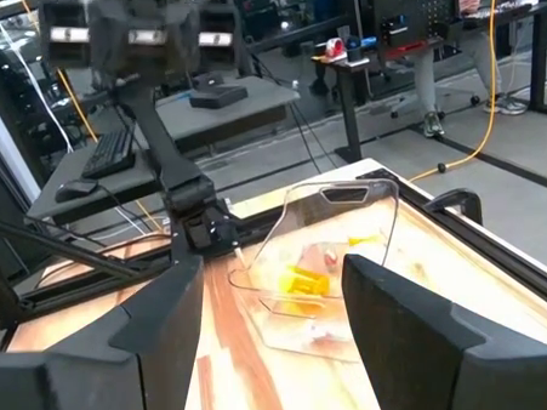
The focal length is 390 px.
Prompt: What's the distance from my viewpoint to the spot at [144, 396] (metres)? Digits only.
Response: 0.06

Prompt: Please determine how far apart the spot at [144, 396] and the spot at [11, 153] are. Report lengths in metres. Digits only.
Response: 3.64

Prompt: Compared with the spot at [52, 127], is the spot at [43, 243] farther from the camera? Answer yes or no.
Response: no

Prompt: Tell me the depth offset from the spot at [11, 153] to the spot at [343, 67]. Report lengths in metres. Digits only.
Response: -0.70

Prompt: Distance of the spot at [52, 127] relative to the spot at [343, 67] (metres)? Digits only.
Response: 2.67

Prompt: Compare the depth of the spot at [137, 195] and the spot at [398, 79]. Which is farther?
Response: spot at [398, 79]

